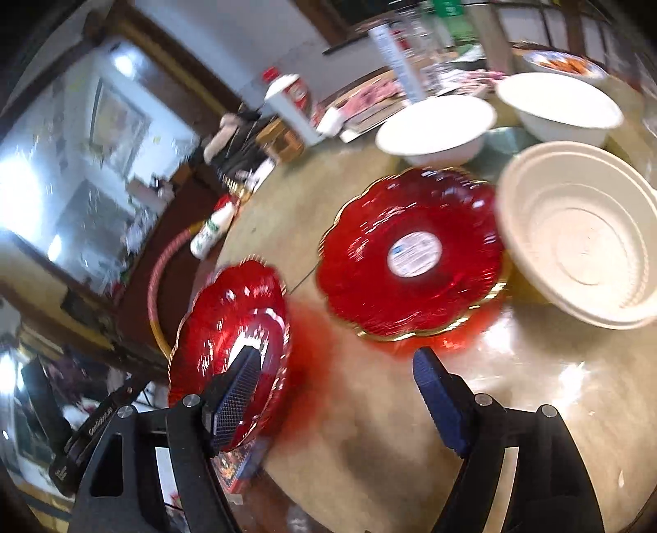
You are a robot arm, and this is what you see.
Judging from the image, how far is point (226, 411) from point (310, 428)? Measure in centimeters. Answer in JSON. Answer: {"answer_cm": 16.5}
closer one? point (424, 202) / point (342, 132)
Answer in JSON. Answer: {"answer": "point (424, 202)"}
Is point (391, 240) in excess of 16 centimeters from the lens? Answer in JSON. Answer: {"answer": true}
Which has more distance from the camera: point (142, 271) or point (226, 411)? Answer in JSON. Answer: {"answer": "point (142, 271)"}
